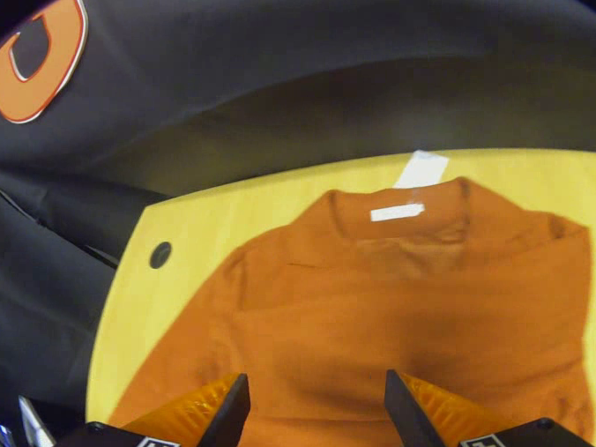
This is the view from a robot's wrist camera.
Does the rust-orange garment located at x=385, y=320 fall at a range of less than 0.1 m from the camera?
No
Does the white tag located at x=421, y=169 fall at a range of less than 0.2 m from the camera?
No
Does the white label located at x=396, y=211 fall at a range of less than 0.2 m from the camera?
No
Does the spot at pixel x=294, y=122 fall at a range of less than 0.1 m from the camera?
No
